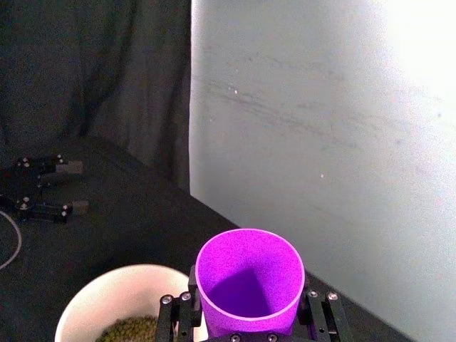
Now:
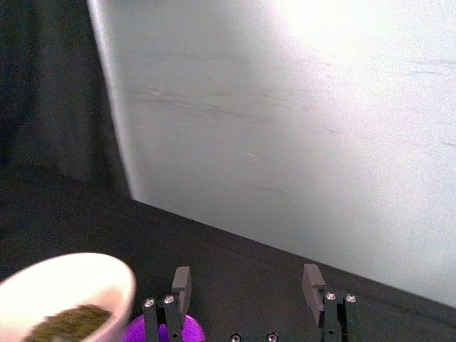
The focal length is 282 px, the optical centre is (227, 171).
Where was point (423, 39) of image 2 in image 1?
out of view
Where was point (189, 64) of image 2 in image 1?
[277, 70]
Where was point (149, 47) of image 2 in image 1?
[238, 45]
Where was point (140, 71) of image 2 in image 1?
[224, 67]
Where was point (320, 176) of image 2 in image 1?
[396, 217]
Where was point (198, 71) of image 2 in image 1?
[285, 79]
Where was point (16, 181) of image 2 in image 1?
[93, 155]
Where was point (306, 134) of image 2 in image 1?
[392, 169]
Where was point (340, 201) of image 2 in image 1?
[413, 249]
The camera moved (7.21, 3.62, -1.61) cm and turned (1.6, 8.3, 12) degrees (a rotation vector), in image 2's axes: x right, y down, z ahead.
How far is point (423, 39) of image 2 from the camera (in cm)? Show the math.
In image 1: out of view, so can't triangulate
Depth ~ 50.3 cm
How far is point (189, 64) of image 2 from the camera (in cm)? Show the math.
In image 1: (277, 70)
Lens distortion: small
Corrected for the turn = (277, 70) rotated by (-1.6, -8.3, -12) degrees = (215, 76)
Parallax in x = 215 - 189 = 26 px
Pixels from centre = 215 - 227 = -12 px
Depth = (focal length * move right - pixels from centre * move ahead) / parallax = (282 * 7.21 - (-12) * (-1.61)) / 26 = (2033.22 - 19.32) / 26 = 2013.9 / 26 = 77.5 cm
